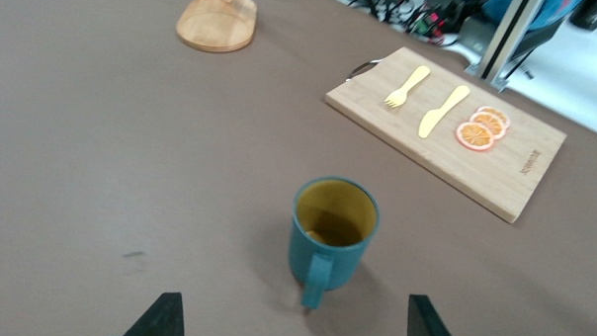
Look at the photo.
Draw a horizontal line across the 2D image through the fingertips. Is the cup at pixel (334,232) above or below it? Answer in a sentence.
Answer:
In the 2D image, the cup at pixel (334,232) is above the fingertips.
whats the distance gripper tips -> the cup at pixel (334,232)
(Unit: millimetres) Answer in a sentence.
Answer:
The gap between the jaw tips and the cup at pixel (334,232) is about 275 mm.
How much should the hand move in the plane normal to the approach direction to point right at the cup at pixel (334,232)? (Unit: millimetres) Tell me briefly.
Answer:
Move 27 mm to the right and 32 mm down.
